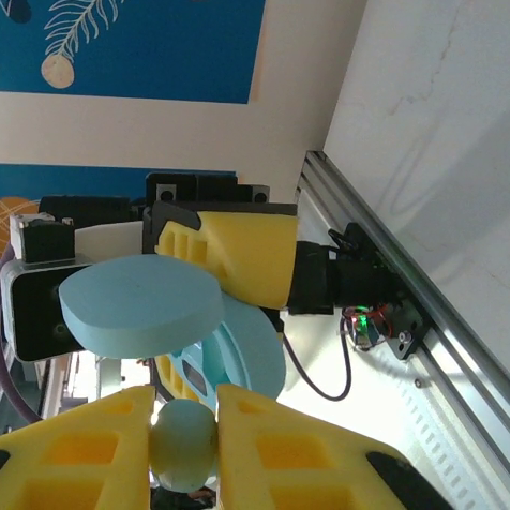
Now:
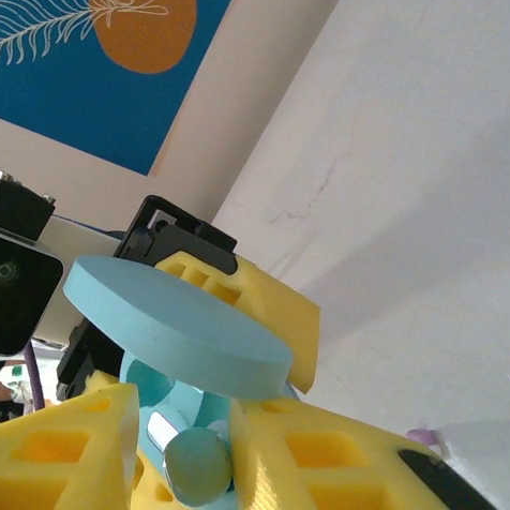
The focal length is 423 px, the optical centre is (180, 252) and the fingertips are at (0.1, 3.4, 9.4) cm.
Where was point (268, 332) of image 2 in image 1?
[214, 281]
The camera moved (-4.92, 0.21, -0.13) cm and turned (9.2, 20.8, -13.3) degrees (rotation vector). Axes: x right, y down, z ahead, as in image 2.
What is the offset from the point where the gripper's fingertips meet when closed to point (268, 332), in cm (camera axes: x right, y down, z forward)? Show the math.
In image 1: (214, 281)
Lens distortion: small
With the camera's turn undone = (214, 281) rotated by (-9.2, -20.8, 13.3) degrees = (40, 342)
Parallax in x = 40 − 268 = -228 px
Pixels from centre = 40 − 180 = -140 px
Depth = (focal length × move right − pixels from centre × move ahead) / parallax = (423 × (-4.92) − (-140) × (-0.13)) / (-228) = (-2081.16 − 18.2) / (-228) = -2099.36 / (-228) = 9.2 cm
Right of the camera = (x − centre x) × depth / focal length = (268 − 180) × 9.2 / 423 = 1.9 cm
Down from the camera = (y − centre y) × depth / focal length = (332 − 252) × 9.2 / 423 = 1.7 cm
Offset = (right, down, depth) − fingertips = (1.9, 1.7, 9.2) − (0.1, 3.4, 9.4) = (1.8, -1.7, -0.2) cm
Would the fingertips close on that exact spot? maybe
